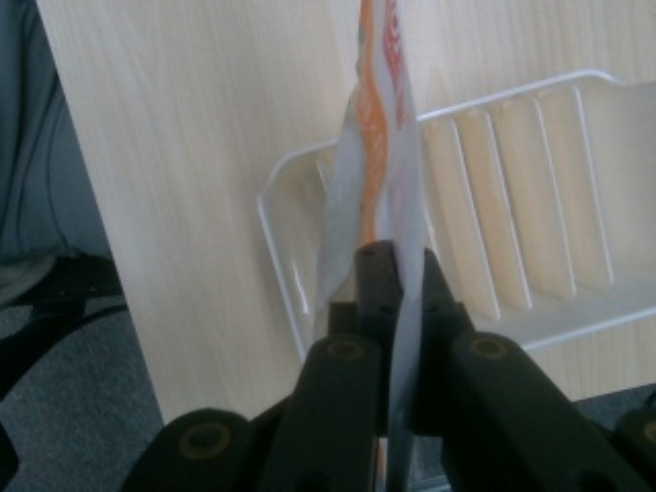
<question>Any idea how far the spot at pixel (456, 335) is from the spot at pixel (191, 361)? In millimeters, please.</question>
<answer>around 302 millimeters</answer>
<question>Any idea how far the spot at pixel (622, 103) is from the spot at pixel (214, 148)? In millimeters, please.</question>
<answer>around 267 millimeters</answer>
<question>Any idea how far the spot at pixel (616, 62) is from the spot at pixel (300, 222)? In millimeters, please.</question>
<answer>around 255 millimeters</answer>
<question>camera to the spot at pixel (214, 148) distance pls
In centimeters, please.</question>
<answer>around 32.0 centimeters</answer>
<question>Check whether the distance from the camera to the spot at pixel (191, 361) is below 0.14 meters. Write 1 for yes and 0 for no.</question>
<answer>0</answer>
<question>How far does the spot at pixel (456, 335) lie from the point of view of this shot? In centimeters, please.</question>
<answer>around 7.9 centimeters</answer>
